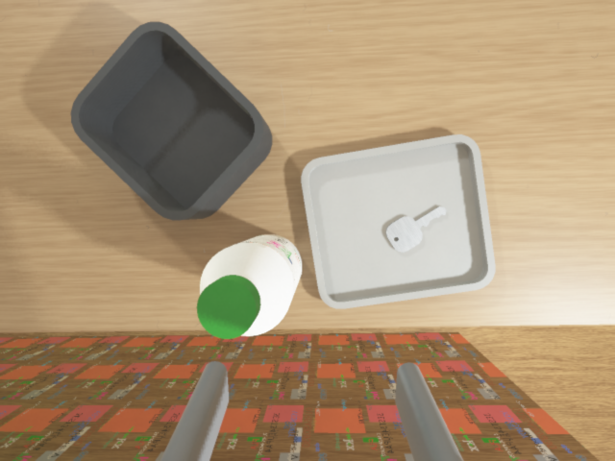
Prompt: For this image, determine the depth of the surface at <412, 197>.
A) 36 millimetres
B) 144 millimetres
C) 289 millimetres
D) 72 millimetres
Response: C

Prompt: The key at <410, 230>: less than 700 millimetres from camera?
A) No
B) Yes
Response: B

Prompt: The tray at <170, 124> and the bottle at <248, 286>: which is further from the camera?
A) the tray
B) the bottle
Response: A

